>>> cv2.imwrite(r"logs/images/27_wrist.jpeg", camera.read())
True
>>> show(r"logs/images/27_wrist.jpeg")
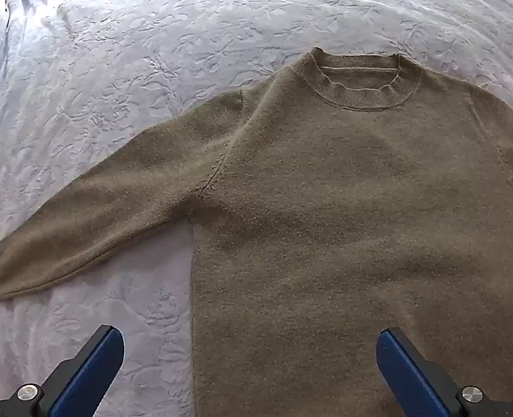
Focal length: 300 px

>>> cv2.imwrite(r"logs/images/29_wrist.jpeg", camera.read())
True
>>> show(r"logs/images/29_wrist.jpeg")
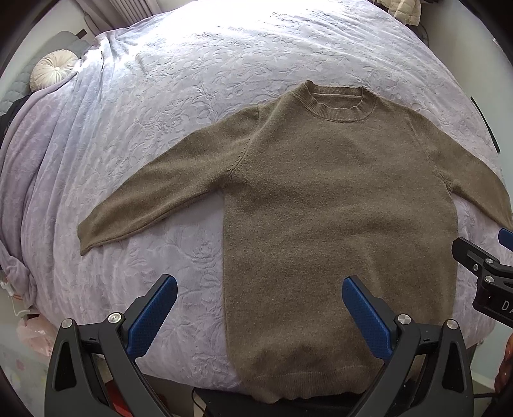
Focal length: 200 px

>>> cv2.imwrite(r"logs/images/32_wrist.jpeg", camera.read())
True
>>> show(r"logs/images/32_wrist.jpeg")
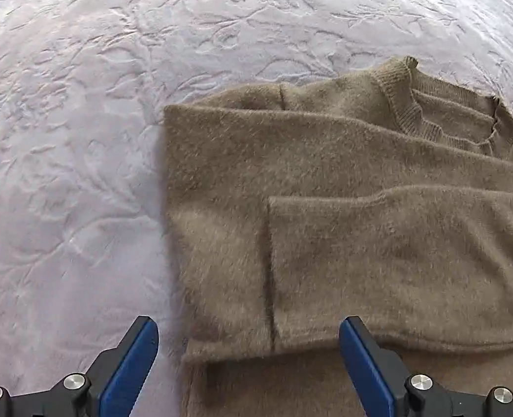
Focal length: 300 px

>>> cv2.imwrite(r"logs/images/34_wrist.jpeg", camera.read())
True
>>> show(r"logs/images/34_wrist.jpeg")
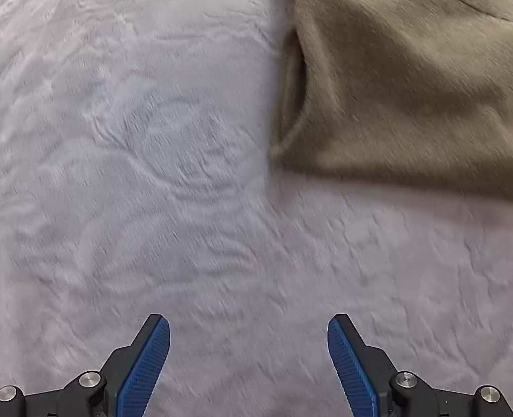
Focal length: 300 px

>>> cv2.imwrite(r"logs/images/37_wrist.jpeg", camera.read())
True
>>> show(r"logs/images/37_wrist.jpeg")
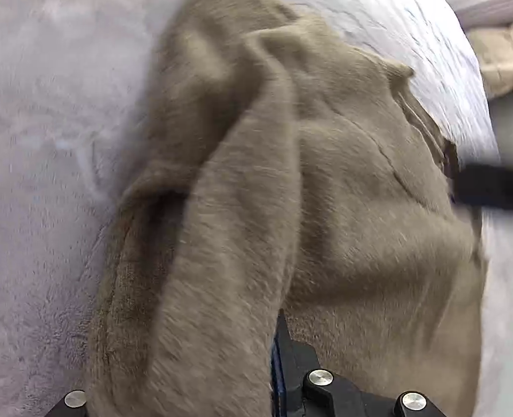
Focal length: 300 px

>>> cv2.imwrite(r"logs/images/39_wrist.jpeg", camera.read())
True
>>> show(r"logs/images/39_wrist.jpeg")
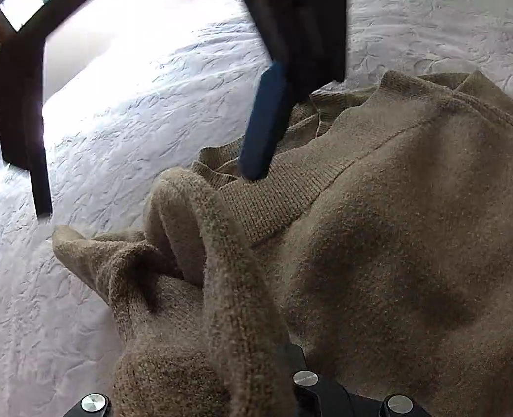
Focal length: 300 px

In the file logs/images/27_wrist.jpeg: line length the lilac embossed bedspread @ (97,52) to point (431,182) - 507 mm
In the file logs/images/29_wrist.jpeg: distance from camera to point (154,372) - 231 mm
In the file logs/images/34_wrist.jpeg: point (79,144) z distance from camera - 167 mm
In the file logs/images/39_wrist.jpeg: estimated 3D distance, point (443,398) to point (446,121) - 173 mm
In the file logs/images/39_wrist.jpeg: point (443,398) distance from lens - 103 mm
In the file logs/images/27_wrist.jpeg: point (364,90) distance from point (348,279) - 195 mm
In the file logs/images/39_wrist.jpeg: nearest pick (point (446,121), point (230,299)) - Point (230,299)
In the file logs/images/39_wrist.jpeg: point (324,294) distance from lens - 155 mm
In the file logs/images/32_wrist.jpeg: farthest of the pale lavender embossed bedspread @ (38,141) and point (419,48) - Point (419,48)
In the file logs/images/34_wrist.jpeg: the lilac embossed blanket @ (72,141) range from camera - 167 mm
